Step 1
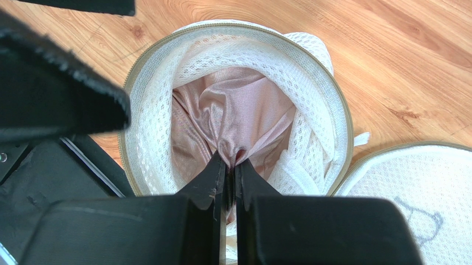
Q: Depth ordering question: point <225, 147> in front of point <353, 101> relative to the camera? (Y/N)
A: Y
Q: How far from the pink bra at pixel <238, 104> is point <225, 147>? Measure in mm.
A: About 25mm
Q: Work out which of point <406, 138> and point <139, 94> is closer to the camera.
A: Point <139, 94>
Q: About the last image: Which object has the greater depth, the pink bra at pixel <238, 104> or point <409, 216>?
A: Point <409, 216>
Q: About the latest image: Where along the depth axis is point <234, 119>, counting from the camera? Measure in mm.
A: About 126mm
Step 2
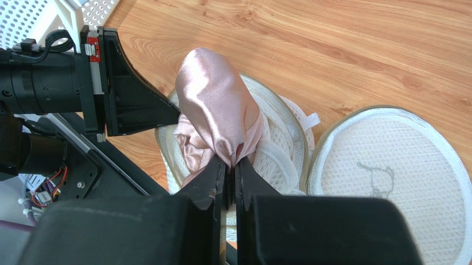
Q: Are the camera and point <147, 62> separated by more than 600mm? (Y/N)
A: N
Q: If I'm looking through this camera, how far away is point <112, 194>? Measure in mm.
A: About 358mm
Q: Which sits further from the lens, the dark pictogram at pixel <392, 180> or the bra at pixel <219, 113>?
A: The dark pictogram
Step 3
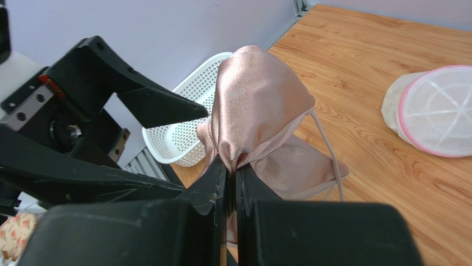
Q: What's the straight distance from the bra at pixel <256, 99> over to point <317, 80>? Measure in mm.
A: About 555mm
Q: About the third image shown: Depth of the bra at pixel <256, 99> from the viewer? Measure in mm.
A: About 132mm
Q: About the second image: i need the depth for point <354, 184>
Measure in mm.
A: About 251mm
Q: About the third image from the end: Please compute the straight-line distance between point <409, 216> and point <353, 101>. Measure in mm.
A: About 104mm
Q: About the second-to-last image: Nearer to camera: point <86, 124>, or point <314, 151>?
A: Point <86, 124>
